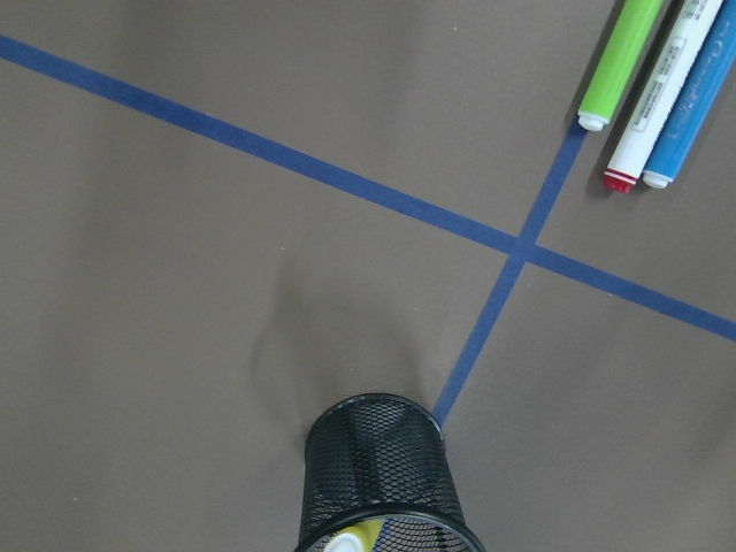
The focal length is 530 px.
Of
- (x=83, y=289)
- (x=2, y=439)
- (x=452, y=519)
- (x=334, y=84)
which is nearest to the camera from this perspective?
(x=452, y=519)

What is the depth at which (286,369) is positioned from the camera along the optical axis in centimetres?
29.8

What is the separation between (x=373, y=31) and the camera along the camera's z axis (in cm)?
24.7

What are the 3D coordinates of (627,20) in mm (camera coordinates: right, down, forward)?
(119, -119, 244)

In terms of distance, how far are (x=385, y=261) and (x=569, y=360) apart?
12.2 cm

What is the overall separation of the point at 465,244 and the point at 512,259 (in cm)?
2.7

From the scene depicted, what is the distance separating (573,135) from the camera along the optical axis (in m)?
0.267

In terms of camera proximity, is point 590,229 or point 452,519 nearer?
point 452,519

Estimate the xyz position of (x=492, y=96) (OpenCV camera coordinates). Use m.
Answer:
(0.060, -0.088, 0.259)

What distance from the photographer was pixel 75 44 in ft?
0.796

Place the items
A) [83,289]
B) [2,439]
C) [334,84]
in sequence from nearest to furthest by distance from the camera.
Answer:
[334,84]
[83,289]
[2,439]

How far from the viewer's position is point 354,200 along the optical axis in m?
0.271

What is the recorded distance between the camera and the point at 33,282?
27.5 cm

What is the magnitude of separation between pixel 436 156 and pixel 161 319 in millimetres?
167

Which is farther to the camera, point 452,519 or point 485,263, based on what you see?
point 485,263

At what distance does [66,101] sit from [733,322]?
0.370 metres

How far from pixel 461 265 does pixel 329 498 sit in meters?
0.133

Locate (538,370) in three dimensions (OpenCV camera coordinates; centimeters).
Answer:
(9.8, 5.3, 30.6)

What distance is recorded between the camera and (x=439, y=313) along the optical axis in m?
0.292

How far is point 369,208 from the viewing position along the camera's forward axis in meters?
0.272

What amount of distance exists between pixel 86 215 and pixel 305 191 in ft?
0.359

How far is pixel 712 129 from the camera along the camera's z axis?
270 mm

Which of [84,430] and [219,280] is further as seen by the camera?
[84,430]
